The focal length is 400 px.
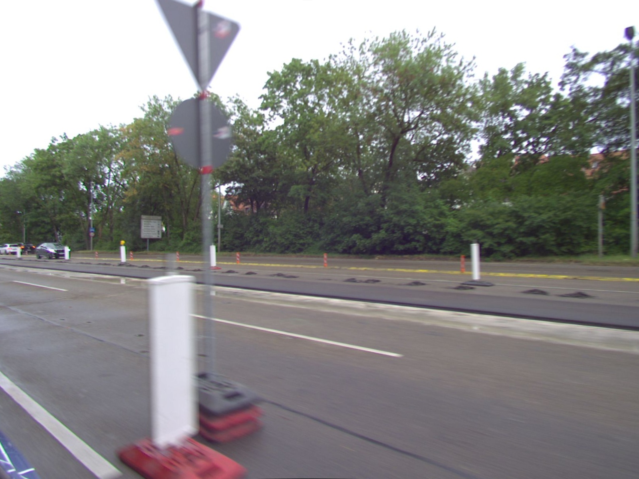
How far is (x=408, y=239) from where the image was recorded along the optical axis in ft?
86.0

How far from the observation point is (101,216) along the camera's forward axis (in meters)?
61.8

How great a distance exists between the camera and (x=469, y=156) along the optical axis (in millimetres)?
32436

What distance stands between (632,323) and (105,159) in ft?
188

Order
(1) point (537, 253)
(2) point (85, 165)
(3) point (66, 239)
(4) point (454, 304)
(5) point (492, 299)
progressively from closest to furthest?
(4) point (454, 304) → (5) point (492, 299) → (1) point (537, 253) → (2) point (85, 165) → (3) point (66, 239)

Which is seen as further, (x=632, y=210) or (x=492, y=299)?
(x=632, y=210)

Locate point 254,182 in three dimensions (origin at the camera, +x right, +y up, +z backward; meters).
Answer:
(-5.60, 4.79, -34.17)

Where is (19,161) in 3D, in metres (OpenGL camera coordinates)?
(-53.97, 13.70, -70.47)

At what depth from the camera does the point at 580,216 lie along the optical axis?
20.0 m

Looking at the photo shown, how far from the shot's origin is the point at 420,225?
2536cm

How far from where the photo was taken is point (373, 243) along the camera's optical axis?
2681cm

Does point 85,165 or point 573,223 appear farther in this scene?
point 85,165

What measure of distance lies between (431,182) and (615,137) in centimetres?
1290

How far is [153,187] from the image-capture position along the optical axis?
4639cm

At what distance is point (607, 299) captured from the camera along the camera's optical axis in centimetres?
902

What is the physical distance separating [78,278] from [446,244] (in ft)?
65.6

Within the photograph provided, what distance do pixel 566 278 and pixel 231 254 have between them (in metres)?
28.4

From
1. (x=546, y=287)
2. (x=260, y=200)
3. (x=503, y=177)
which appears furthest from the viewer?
(x=260, y=200)

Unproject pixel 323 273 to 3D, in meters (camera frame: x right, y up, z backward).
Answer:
(0.19, -1.47, -17.78)

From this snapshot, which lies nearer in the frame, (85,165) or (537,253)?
(537,253)

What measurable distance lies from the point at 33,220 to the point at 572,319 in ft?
260

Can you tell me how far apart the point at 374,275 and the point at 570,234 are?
11.8 m

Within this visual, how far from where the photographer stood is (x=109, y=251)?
178 feet
